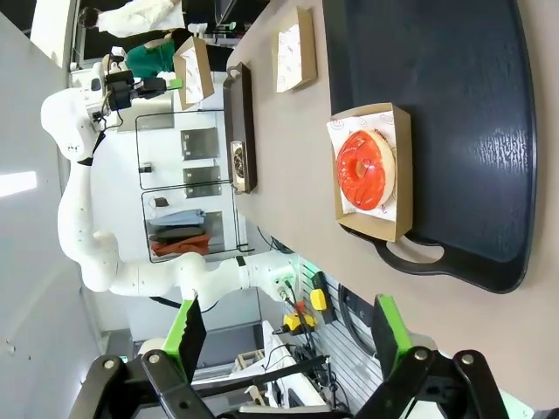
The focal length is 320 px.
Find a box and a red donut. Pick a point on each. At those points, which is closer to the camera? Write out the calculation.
Box: pixel (190, 61), depth ≈ 60.8 cm
Red donut: pixel (365, 163), depth ≈ 34.9 cm
Comparison: 34.9 < 60.8
Closer to the camera: red donut
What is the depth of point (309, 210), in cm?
58.6
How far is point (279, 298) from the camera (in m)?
1.08
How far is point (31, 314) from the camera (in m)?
2.10
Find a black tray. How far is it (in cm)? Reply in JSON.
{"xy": [447, 60], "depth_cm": 24.5}
